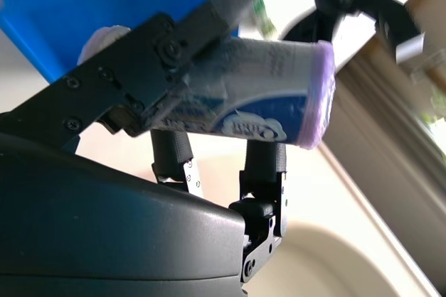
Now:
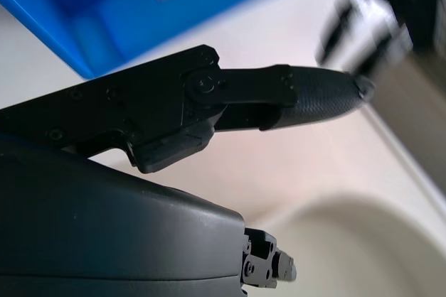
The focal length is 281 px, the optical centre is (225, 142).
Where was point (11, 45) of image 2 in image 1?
[25, 91]
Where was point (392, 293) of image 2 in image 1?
out of view
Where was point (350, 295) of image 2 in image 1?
out of view
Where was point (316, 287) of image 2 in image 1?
out of view
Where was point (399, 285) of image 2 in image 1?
out of view
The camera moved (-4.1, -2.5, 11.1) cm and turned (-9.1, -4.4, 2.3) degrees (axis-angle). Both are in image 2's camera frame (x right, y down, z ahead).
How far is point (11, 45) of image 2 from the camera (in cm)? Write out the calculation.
Same point in image 1: (25, 91)
Lens distortion: small
Corrected for the turn = (25, 91) rotated by (9.1, 4.4, -2.3) degrees = (46, 55)
Disparity in x = 46 - 11 = 35 px
Pixels from centre = 46 - 225 = -179 px
Depth = (focal length * move right - pixels from centre * move ahead) / disparity = (281 * (-4.1) - (-179) * 11.1) / 35 = (-1152.1 - (-1986.9)) / 35 = 834.8 / 35 = 23.9 cm
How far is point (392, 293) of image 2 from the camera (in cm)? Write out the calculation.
Same point in image 1: out of view, so can't triangulate
Depth by eye ~ 76.9 cm
